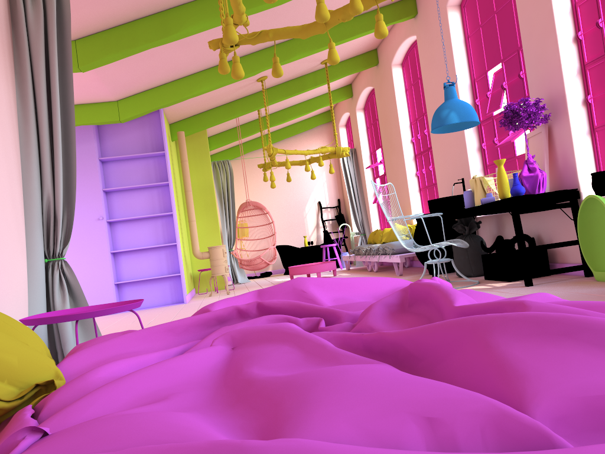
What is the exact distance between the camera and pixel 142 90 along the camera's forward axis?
718cm

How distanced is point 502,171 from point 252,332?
4338 mm

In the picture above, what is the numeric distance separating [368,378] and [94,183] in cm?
778

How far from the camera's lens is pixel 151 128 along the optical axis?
8221mm

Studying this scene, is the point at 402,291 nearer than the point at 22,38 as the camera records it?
Yes

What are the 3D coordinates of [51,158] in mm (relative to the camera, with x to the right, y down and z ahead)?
(-1705, -509, 3562)

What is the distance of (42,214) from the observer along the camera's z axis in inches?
136

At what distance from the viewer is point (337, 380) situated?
2.59 ft

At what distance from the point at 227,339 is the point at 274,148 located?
762 cm

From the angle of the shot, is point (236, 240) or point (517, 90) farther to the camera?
point (236, 240)

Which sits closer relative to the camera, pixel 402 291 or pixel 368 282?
pixel 402 291

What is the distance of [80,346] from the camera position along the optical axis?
1813 millimetres

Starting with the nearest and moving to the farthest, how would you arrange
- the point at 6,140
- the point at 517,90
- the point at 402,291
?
the point at 402,291
the point at 6,140
the point at 517,90

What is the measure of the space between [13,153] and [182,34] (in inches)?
105

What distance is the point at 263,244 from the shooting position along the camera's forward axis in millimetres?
13607

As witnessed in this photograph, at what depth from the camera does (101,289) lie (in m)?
7.76

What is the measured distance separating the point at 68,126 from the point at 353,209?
29.6 feet

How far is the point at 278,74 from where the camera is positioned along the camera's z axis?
4426mm

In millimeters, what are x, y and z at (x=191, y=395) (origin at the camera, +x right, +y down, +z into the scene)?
(-218, 318, 1027)

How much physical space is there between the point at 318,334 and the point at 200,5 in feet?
16.1

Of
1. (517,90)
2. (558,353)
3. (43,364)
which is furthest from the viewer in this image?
(517,90)

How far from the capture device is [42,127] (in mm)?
3395

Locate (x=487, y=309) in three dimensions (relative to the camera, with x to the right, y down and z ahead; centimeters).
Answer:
(37, 15, 105)
